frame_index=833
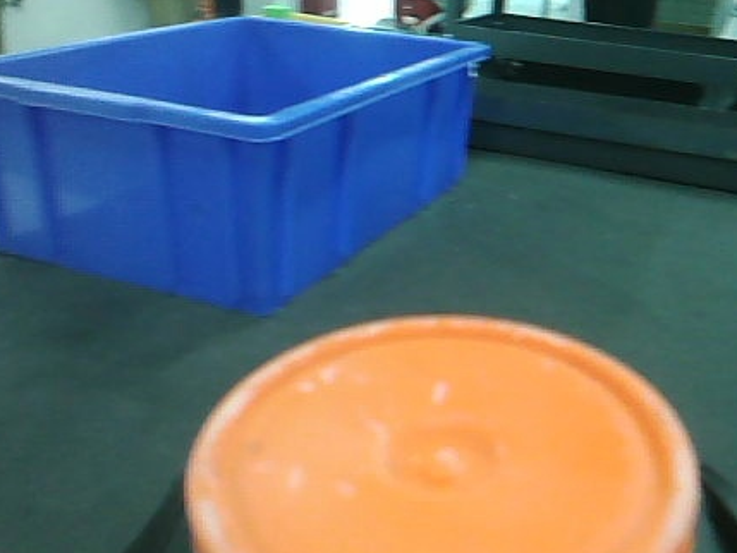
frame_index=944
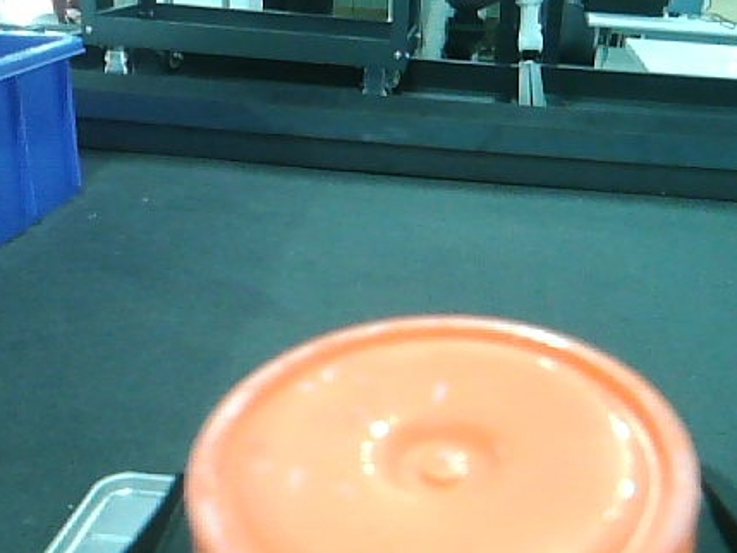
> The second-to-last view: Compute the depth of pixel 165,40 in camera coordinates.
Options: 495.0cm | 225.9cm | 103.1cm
103.1cm
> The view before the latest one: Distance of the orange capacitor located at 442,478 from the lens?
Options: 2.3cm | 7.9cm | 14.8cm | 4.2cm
7.9cm
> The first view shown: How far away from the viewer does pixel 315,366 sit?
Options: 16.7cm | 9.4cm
9.4cm
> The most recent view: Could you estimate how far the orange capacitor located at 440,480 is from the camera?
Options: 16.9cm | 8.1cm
8.1cm
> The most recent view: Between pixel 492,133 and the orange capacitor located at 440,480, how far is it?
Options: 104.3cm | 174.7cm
104.3cm
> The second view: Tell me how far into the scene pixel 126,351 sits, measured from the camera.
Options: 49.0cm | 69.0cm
69.0cm
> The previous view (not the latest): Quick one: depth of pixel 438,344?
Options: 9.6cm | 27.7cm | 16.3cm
9.6cm
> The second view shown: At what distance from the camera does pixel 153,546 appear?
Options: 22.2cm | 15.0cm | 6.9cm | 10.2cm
10.2cm
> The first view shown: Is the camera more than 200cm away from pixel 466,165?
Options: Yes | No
No
